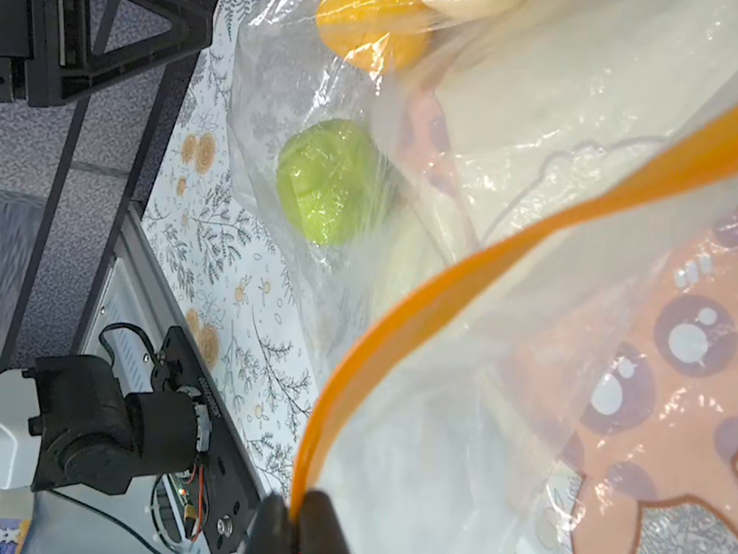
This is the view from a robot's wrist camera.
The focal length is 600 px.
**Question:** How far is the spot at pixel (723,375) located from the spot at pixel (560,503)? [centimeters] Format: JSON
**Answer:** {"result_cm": 8.9}

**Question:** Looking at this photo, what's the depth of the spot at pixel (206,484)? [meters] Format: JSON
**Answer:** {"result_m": 0.499}

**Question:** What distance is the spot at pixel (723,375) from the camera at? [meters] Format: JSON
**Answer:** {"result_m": 0.256}

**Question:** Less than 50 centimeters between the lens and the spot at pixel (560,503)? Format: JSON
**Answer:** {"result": true}

